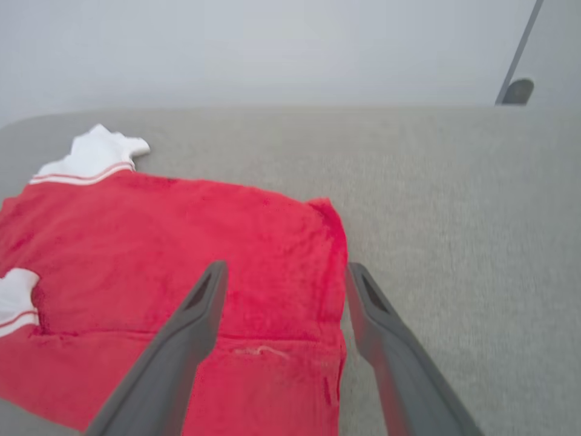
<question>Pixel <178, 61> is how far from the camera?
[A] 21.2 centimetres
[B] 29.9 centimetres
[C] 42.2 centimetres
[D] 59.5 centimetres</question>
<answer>D</answer>
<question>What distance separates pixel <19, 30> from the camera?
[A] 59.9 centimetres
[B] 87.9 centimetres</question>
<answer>A</answer>
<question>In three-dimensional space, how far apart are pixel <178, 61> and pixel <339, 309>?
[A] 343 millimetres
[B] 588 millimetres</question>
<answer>B</answer>
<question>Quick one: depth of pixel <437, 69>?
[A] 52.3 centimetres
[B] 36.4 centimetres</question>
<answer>A</answer>
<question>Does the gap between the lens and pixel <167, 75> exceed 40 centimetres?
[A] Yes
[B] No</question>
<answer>A</answer>
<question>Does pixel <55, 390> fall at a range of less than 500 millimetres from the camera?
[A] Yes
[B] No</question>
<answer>A</answer>
